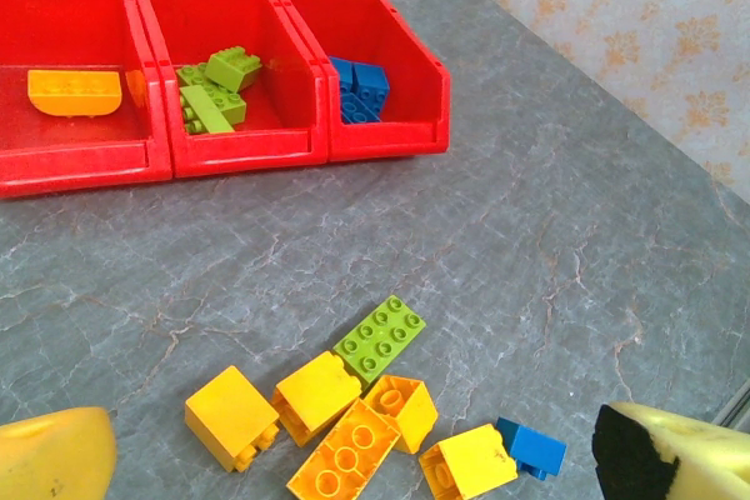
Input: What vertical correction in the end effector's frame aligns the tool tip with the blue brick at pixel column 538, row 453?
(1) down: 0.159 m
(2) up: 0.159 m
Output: 1
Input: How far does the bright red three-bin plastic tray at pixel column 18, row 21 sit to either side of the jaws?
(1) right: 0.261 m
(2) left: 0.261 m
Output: 2
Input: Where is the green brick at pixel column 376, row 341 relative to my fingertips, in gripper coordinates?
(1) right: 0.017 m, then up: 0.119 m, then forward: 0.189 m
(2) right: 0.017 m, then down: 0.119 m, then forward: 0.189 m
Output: 2
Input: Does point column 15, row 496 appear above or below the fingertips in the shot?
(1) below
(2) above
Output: 1
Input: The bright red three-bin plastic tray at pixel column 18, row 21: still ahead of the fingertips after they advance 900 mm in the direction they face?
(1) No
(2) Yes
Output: 1
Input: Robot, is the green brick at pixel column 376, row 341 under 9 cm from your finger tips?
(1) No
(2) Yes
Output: 1
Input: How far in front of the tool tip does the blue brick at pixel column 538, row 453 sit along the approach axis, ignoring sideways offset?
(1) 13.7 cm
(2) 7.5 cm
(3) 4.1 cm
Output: 1
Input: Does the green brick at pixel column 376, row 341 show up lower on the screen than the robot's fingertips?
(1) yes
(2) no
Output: 2
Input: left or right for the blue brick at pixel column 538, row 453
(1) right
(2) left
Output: 1
